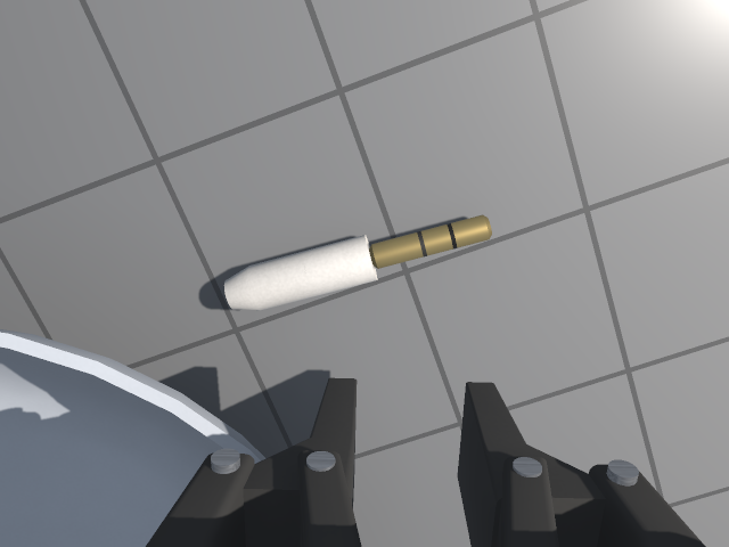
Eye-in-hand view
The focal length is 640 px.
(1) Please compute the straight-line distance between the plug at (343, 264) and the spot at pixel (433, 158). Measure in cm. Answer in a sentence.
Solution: The 3D distance between the plug at (343, 264) and the spot at pixel (433, 158) comes to 3.4 cm.
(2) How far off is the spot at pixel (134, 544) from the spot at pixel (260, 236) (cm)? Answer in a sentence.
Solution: The direct distance between the spot at pixel (260, 236) and the spot at pixel (134, 544) works out to 10.2 cm.
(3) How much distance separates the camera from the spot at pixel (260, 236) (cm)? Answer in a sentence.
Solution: The range from the camera to the spot at pixel (260, 236) is 16.2 cm.
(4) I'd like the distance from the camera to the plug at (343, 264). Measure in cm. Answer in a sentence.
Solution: The image puts the plug at (343, 264) at a depth of 15.3 cm.
